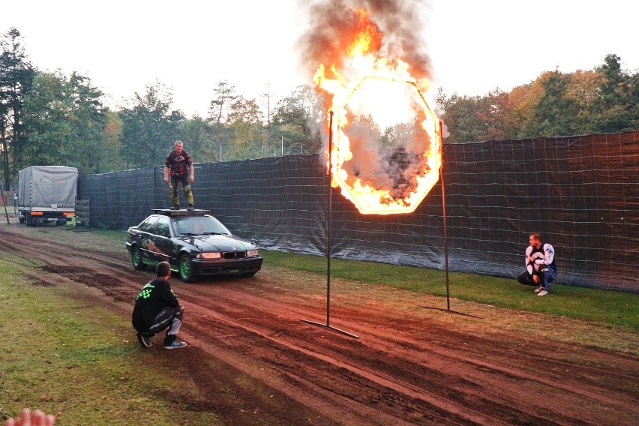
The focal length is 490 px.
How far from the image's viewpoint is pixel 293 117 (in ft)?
119

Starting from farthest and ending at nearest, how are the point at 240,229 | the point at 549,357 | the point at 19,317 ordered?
the point at 240,229 > the point at 19,317 > the point at 549,357

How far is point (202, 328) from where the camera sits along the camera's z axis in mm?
7656

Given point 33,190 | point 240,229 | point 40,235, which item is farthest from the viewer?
point 33,190

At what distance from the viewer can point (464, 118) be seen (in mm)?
47094

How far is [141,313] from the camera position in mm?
6617

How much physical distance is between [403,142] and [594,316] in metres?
6.35

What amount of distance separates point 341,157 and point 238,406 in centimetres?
659

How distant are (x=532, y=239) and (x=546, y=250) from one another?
340 mm

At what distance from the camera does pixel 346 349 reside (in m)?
6.49

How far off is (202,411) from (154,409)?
467 millimetres

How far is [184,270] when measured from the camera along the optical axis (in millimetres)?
11930

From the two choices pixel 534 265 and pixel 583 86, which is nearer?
pixel 534 265

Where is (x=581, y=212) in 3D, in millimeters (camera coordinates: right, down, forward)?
(5651, -8, 10562)

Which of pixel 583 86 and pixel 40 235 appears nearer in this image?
pixel 40 235

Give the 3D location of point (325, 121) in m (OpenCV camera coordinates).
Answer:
(0.15, -2.08, 11.16)

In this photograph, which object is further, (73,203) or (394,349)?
(73,203)

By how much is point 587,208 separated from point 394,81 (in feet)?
16.2

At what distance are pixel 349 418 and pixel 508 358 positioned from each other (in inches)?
106

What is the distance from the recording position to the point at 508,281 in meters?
11.4

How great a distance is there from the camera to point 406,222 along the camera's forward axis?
46.3 ft

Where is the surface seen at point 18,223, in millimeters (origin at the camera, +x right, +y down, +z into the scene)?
(-21587, 780, 35125)

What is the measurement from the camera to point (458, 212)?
12828 millimetres
